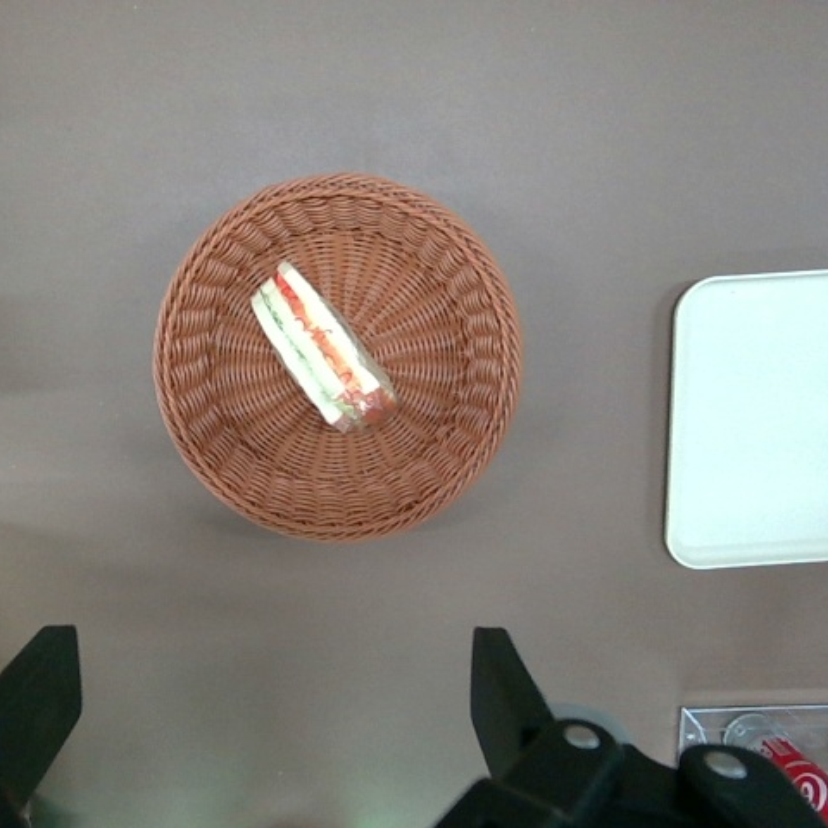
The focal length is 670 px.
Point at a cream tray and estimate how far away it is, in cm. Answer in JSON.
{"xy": [784, 423], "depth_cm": 59.6}
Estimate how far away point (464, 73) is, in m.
0.54
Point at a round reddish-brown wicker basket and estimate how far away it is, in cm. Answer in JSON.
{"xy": [207, 414], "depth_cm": 57.5}
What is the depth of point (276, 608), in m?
0.64
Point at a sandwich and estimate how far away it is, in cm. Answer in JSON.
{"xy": [323, 347], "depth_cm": 48.3}
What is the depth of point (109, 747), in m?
0.67
